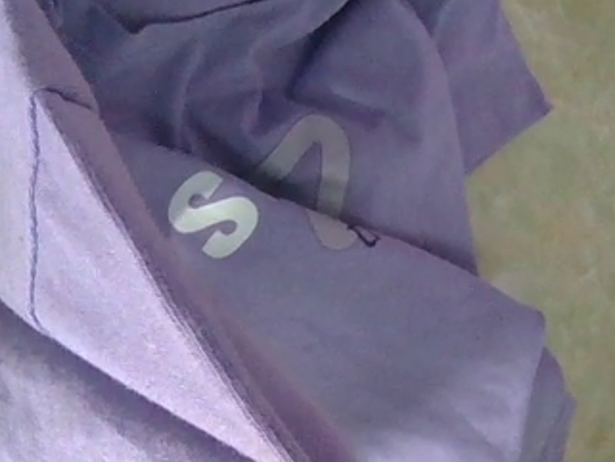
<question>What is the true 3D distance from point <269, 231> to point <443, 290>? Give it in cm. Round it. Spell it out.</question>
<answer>nine centimetres</answer>
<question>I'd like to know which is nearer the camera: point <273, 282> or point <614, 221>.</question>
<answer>point <273, 282></answer>
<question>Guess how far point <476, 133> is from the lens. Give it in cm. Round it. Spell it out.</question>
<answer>thirty-nine centimetres</answer>
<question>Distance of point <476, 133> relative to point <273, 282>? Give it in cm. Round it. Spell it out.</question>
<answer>fifteen centimetres</answer>
